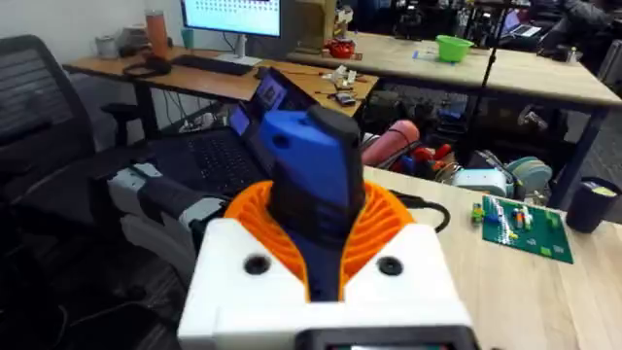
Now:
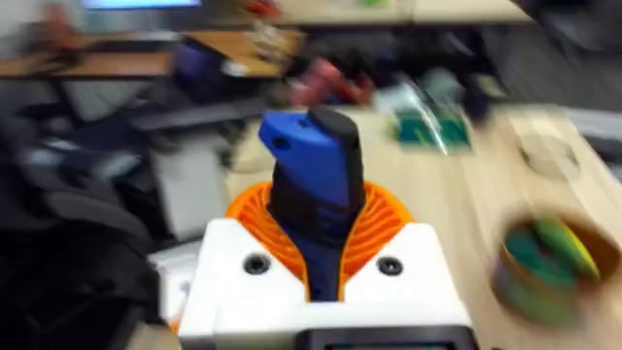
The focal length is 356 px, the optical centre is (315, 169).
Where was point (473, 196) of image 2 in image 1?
[573, 319]
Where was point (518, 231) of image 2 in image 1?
out of view
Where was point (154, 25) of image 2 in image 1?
[240, 50]
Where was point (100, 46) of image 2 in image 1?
[189, 60]
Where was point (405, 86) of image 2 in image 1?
[491, 162]
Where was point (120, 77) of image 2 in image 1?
[201, 94]
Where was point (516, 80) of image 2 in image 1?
[596, 168]
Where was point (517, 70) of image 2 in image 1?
[598, 158]
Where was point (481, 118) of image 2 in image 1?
[584, 220]
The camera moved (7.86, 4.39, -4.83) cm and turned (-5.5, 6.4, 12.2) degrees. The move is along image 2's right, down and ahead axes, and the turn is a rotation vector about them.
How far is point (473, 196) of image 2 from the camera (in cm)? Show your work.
Same point in image 1: (573, 319)
Lens distortion: small
With the camera's turn undone = (573, 319) rotated by (5.5, -6.4, -12.2) degrees = (530, 224)
Disparity in x = 530 - 473 = 57 px
Pixels from centre = 530 - 315 = 215 px
Depth = (focal length * move right - pixels from centre * move ahead) / disparity = (356 * 7.86 - 215 * (-4.83)) / 57 = (2798.16 - (-1038.45)) / 57 = 3836.61 / 57 = 67.3 cm
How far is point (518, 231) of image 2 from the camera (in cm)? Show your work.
Same point in image 1: out of view, so can't triangulate
Depth ≈ 50.0 cm
